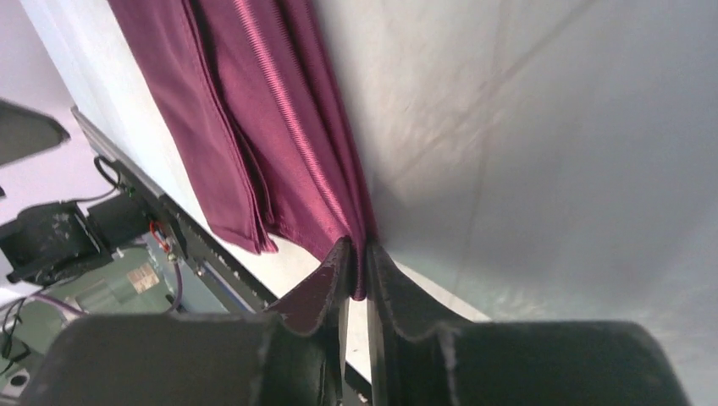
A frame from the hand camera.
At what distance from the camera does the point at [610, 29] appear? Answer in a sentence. The camera is 6.5 cm from the point at [610, 29].
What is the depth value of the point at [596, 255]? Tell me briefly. Approximately 8.7 cm.
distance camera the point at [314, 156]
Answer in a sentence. It's roughly 13.0 cm from the lens.
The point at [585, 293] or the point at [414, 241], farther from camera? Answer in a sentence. The farther one is the point at [414, 241].
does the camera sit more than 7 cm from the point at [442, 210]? Yes
